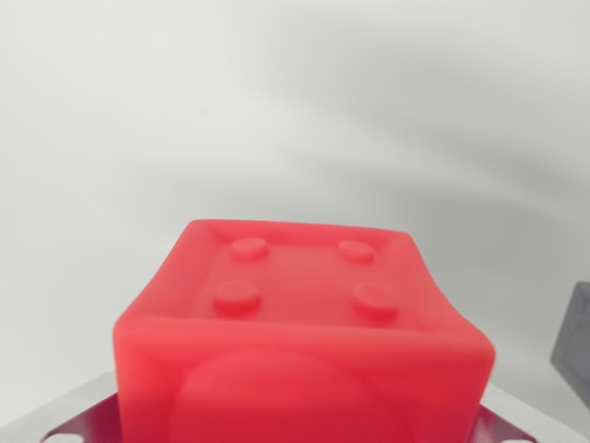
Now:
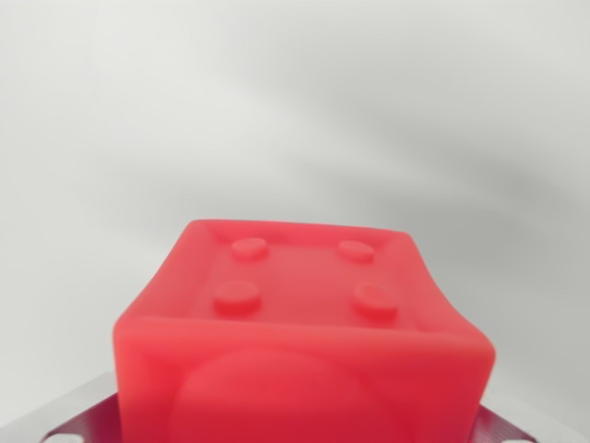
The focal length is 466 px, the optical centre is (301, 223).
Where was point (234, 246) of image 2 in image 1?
moved
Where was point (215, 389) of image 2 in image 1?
moved
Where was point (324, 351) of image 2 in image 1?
moved
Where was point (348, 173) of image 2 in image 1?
[149, 77]
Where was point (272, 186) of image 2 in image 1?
[76, 97]
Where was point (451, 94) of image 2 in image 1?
out of view
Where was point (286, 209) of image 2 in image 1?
[94, 119]
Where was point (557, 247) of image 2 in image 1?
[371, 139]
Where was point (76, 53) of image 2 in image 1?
out of view
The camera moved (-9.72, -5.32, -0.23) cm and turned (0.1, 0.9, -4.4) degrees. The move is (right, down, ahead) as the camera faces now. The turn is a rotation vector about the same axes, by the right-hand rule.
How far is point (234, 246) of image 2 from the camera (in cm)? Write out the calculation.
In image 1: it moved, so can't triangulate
Depth by eye ~ 9.3 cm
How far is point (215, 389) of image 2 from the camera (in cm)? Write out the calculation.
In image 1: it moved, so can't triangulate
Depth by eye ~ 7.0 cm
